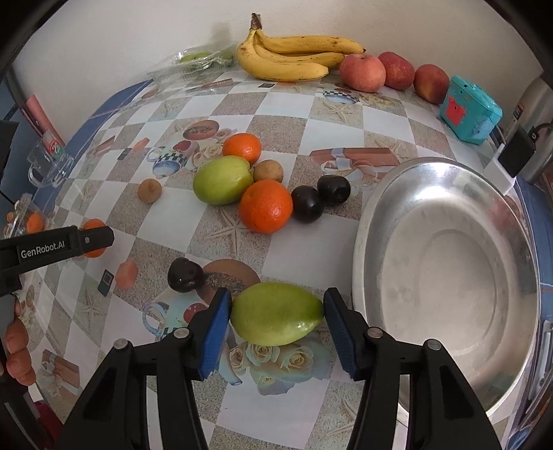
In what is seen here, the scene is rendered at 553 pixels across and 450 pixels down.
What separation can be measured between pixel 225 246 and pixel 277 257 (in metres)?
0.042

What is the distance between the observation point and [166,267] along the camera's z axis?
160 mm

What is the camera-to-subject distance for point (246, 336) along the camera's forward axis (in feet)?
0.354

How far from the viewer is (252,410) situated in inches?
4.29

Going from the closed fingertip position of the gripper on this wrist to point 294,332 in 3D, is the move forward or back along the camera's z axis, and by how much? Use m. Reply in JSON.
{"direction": "back", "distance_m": 0.024}

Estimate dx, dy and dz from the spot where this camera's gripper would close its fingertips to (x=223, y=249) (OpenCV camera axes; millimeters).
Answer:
(-41, -28, 33)

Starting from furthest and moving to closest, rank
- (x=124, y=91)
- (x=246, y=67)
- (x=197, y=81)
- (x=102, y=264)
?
(x=124, y=91)
(x=197, y=81)
(x=246, y=67)
(x=102, y=264)

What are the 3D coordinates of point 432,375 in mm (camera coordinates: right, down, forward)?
(53, 46, 45)

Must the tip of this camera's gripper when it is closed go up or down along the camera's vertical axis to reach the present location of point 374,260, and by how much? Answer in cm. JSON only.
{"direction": "up", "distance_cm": 2.1}

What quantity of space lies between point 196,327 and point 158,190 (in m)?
0.159

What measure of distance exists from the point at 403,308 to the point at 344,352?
0.275ft

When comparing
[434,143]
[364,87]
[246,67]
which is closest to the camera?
[434,143]

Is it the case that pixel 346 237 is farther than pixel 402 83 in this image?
No

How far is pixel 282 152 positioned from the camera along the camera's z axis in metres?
0.198

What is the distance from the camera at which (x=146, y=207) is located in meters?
0.190

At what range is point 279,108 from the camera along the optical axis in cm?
23.0

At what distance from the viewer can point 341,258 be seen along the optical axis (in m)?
0.150

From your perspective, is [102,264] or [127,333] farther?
[102,264]

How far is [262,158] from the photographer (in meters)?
0.198

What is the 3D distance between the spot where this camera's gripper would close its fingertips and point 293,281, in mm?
22

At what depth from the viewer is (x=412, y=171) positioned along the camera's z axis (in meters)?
0.141

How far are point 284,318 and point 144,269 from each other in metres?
0.133

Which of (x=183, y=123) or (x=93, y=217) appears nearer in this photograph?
(x=93, y=217)

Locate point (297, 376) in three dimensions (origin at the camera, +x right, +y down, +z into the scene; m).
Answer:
(0.015, 0.091, 0.118)

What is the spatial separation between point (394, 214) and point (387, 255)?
0.112 ft

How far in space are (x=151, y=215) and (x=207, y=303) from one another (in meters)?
0.109

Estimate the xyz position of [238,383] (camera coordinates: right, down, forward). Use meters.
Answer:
(-0.025, 0.099, 0.119)
